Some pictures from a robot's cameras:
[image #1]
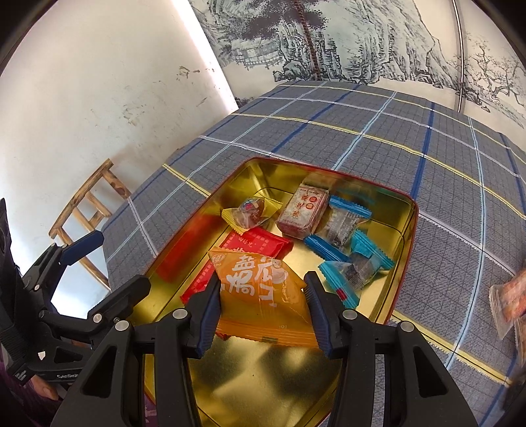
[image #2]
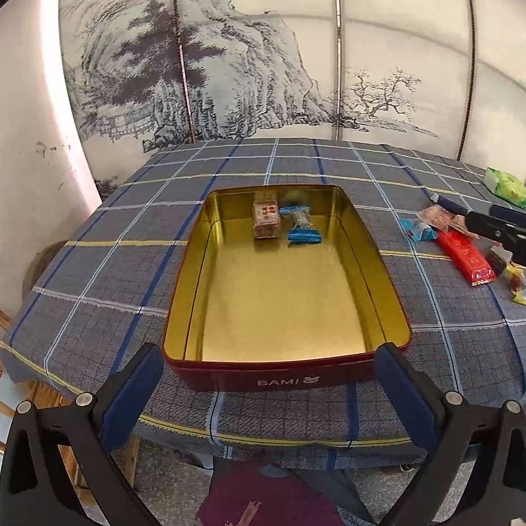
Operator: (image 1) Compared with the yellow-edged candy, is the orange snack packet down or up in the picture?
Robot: down
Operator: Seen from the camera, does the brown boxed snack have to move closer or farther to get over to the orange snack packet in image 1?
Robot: closer
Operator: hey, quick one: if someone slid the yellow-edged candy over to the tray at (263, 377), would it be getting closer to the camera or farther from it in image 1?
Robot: closer
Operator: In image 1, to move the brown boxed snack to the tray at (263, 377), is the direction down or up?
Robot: down
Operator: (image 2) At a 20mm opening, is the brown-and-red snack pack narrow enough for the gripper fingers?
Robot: no
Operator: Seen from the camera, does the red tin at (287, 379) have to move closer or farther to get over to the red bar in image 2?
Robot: farther
